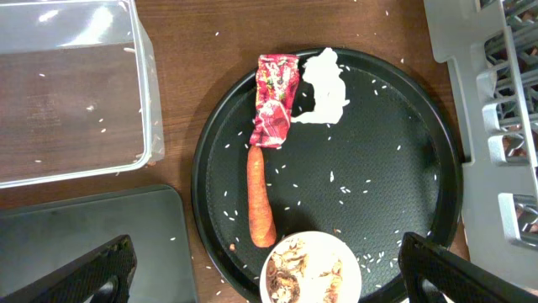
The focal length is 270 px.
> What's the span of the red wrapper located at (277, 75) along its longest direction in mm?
117 millimeters
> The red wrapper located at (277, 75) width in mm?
46 millimeters
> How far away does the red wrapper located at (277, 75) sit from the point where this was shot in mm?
350 millimeters
